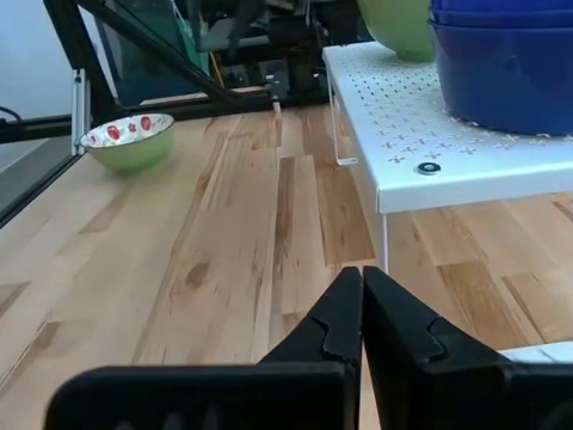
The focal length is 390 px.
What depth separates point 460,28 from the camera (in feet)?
0.497

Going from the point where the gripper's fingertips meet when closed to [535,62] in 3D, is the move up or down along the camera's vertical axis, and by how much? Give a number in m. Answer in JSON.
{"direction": "up", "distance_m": 0.078}

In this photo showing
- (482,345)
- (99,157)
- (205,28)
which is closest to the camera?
(482,345)

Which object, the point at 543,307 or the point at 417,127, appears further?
the point at 543,307

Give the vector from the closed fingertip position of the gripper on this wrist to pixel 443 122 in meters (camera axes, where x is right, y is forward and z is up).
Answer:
(0.059, 0.084, 0.067)

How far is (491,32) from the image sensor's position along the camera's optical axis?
0.464 ft

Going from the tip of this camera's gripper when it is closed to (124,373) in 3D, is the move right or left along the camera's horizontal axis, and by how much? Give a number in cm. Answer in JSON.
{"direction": "left", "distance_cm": 3.7}

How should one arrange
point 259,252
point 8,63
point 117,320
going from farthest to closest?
point 8,63 → point 259,252 → point 117,320

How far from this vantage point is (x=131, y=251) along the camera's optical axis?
39.1 cm

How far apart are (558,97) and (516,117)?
0.018 meters

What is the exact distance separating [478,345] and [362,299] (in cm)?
2.8

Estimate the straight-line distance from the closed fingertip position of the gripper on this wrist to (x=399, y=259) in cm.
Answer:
21.9

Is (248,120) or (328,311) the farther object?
(248,120)

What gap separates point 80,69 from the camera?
0.690m

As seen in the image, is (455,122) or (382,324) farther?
(455,122)

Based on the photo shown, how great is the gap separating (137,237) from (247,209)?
11.4cm

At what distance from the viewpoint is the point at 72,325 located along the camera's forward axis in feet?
1.034

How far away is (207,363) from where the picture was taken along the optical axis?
0.261 meters

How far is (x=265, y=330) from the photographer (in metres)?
0.277

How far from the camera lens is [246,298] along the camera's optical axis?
12.11 inches

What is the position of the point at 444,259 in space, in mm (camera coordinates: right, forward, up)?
(130, 304, -37)

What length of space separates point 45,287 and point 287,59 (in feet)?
1.680

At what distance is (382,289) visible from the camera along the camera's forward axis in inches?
3.36

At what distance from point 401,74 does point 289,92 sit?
0.449 meters

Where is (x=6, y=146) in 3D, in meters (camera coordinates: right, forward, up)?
(-0.522, 0.780, 0.129)

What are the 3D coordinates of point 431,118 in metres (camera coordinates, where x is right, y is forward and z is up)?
(0.077, 0.199, 0.051)

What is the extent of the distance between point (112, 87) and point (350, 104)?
24.63 inches
